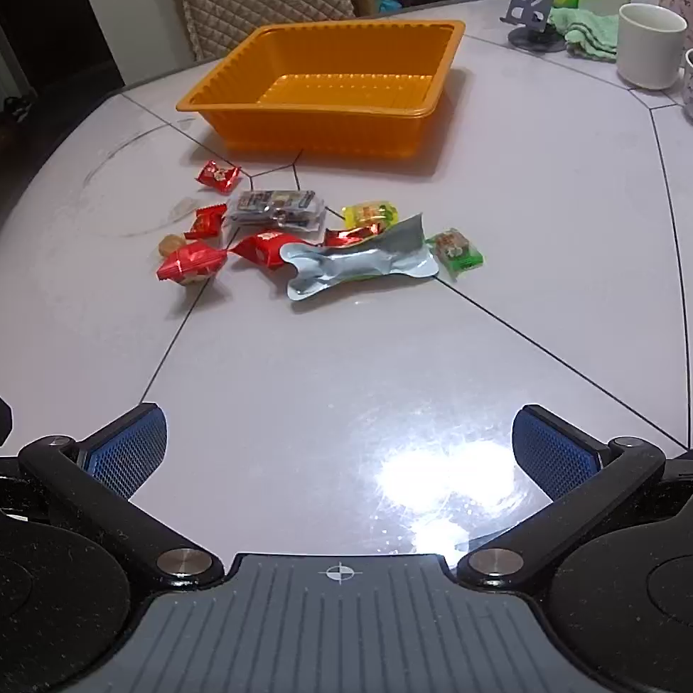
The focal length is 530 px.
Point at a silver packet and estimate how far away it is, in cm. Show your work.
Pixel: (401, 249)
Edge pixels: (297, 270), (426, 245)
Size in the image = √((426 − 297)² + (270 − 245)²) = 131 px
Actual size ≈ 10.4 cm
Distance = focal length × actual size / size in the image = 530 × 10.4 / 131 = 42.1 cm
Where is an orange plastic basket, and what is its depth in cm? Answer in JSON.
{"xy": [330, 86], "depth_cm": 63.4}
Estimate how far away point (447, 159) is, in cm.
49.9
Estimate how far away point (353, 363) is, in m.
0.370
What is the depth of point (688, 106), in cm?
46.4
